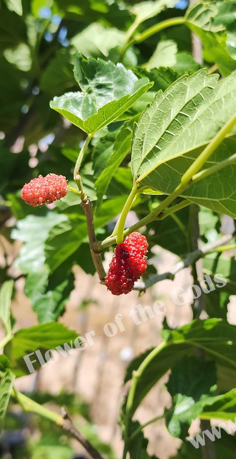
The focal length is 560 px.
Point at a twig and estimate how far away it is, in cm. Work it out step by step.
Pixel: (93, 239)
Edges: (85, 201), (102, 282)
Size in pixels = √((102 − 85)² + (282 − 201)²) = 83 px
Physical size ≈ 2.7 cm
Depth = focal length × physical size / size in pixels = 560 × 2.7 / 83 = 18.2 cm
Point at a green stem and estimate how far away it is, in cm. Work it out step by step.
Pixel: (136, 378)
Edges: (126, 429), (163, 340)
Size in pixels = √((163 − 126)² + (429 − 340)²) = 96 px
Physical size ≈ 4.7 cm
Depth = focal length × physical size / size in pixels = 560 × 4.7 / 96 = 27.4 cm
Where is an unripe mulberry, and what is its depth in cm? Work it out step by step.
Pixel: (127, 264)
Edges: (114, 294), (140, 234)
Size in pixels = √((140 − 114)² + (294 − 234)²) = 65 px
Physical size ≈ 2.1 cm
Depth = focal length × physical size / size in pixels = 560 × 2.1 / 65 = 18.1 cm
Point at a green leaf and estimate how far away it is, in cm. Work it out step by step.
Pixel: (99, 94)
Edges: (59, 112), (146, 78)
Size in pixels = √((146 − 59)² + (112 − 78)²) = 93 px
Physical size ≈ 3.2 cm
Depth = focal length × physical size / size in pixels = 560 × 3.2 / 93 = 19.3 cm
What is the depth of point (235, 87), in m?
0.160
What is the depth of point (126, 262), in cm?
17.9
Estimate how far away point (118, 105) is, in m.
0.180
